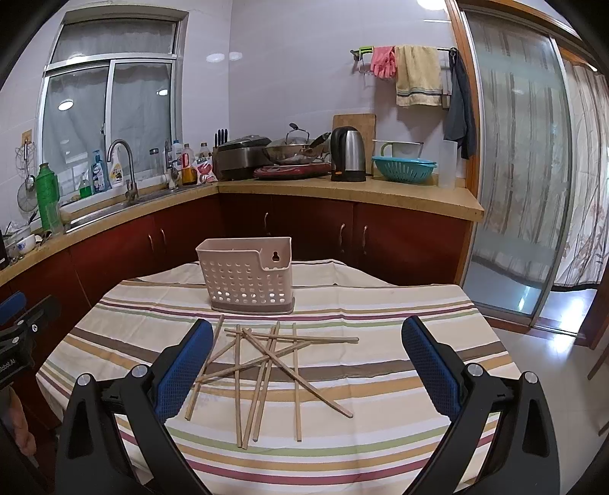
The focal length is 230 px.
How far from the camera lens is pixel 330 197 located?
770 millimetres

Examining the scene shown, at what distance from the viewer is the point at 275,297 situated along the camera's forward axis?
0.45 metres

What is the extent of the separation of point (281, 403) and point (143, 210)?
88.3 centimetres

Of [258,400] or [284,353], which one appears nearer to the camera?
[258,400]

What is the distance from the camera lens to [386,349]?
1.192 ft

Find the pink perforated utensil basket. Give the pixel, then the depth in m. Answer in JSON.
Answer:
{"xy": [249, 273], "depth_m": 0.427}

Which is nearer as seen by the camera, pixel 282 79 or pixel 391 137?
pixel 391 137

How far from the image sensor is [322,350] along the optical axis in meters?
0.37

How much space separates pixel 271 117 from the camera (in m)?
1.40

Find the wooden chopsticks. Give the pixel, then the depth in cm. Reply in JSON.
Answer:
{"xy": [263, 365], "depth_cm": 34.0}

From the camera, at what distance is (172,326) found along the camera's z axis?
42.0cm

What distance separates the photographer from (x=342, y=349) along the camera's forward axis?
37.3 centimetres

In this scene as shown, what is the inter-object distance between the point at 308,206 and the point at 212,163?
850 mm

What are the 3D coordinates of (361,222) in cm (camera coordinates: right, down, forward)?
(17.9, -11.1, 75.3)

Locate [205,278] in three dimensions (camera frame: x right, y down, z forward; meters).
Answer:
(-0.207, 0.047, 0.448)

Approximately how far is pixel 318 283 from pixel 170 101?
5.694 ft

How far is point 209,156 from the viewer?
1.29 metres

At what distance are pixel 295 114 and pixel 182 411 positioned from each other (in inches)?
61.10

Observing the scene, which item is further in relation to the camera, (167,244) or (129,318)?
(167,244)
